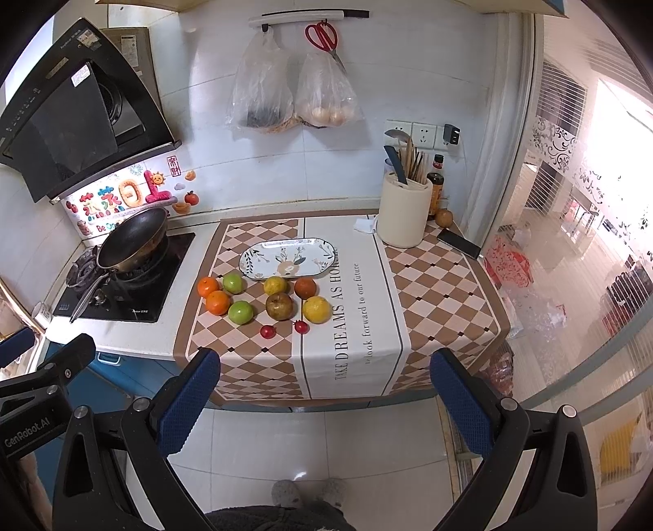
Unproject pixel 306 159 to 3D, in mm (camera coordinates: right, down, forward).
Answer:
(-60, -393, 774)

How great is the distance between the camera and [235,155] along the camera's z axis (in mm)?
739

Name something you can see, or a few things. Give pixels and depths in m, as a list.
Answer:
- empty oval floral plate [287,257]: 0.742 m
- cream utensil holder [403,212]: 0.675 m
- phone [459,243]: 0.766 m
- reddish fruit [305,287]: 0.620 m
- brown pear [279,306]: 0.569 m

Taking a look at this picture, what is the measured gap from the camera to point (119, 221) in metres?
0.852

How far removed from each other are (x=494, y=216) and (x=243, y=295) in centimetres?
86.2

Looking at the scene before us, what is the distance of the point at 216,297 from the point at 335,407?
2.822 ft

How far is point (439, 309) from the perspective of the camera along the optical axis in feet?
1.983

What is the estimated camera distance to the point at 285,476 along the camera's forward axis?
2.977 feet

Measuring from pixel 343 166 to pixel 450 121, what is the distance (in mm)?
418

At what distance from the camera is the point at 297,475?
3.003 ft

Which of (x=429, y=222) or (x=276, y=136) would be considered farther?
(x=429, y=222)

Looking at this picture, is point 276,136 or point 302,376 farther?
point 276,136

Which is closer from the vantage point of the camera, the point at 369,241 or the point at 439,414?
the point at 369,241

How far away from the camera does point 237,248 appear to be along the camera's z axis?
31.30 inches

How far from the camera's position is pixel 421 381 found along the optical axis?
0.681 meters

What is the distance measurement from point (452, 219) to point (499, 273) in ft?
0.893

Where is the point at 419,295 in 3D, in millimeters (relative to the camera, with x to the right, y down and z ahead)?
(252, 47, 637)

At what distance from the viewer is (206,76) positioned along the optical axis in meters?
0.515
